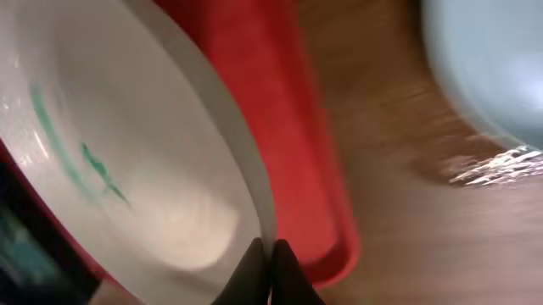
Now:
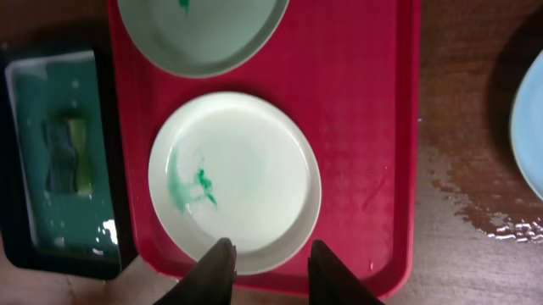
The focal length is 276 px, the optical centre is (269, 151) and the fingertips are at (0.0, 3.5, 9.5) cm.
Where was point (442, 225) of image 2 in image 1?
[390, 186]
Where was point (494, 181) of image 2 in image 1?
[434, 121]
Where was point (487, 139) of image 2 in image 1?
[414, 68]
